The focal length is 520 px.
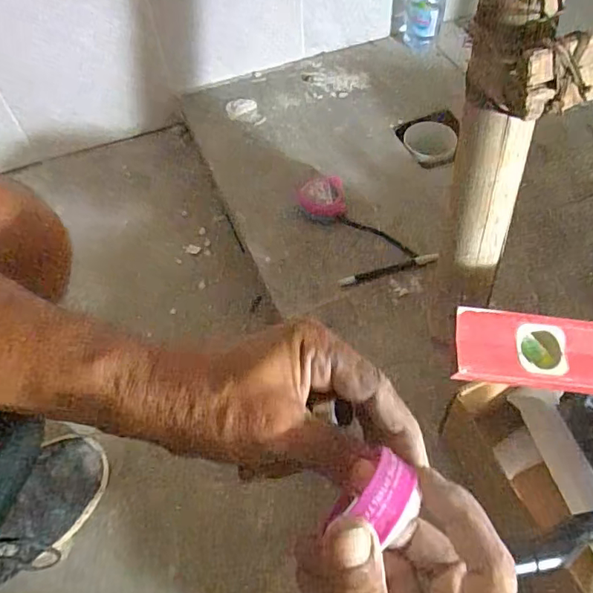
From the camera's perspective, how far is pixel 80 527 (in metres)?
0.629

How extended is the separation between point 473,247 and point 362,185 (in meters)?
0.273

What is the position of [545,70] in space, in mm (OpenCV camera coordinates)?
(193, -174, 373)

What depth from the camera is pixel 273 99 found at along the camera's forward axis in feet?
2.916

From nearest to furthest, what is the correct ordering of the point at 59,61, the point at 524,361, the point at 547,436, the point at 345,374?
the point at 345,374 → the point at 524,361 → the point at 547,436 → the point at 59,61

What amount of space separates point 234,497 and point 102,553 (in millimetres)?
152

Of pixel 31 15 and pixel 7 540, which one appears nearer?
pixel 7 540

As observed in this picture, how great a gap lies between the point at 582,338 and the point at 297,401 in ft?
1.001

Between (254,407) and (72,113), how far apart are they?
0.785 meters

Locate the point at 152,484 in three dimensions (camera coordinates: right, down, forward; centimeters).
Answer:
(-16.7, 21.9, 64.3)

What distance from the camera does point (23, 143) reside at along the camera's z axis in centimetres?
86.6

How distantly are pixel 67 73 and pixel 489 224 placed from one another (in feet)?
2.292

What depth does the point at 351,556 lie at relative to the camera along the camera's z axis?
0.711 ft

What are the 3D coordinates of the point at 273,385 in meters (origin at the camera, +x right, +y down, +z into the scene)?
(-0.011, 0.043, 0.263)

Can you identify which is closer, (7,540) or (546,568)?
(546,568)

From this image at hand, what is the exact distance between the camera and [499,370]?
0.433 metres

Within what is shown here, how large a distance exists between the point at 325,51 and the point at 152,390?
0.895m

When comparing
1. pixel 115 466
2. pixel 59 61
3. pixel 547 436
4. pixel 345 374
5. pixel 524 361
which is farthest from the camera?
pixel 59 61

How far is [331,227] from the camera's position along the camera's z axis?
738 millimetres

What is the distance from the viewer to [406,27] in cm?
96.8

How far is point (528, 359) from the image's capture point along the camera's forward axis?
436 mm

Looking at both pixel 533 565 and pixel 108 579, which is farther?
pixel 108 579

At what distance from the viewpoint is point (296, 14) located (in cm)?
89.3
